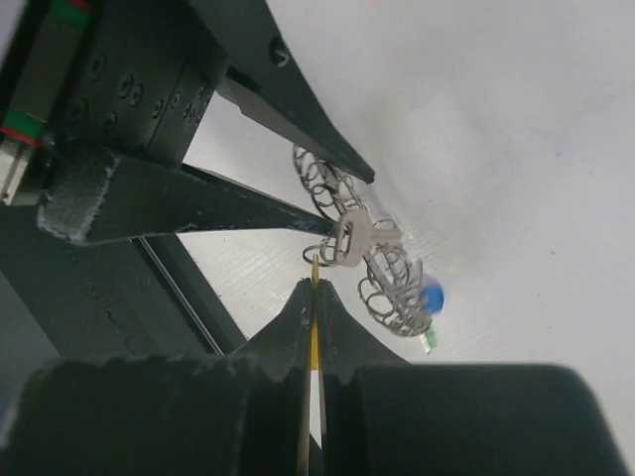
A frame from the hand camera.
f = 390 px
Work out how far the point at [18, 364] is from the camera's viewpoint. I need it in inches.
Roughly 14.9 inches from the viewpoint.

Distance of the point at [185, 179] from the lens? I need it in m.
Approximately 0.107 meters.

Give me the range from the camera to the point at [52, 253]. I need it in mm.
Looks like 355 millimeters.

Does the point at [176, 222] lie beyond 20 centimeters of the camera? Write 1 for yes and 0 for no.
0

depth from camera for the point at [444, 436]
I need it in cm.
About 3.0 centimeters.

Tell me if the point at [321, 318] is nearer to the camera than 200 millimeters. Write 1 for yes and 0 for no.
1

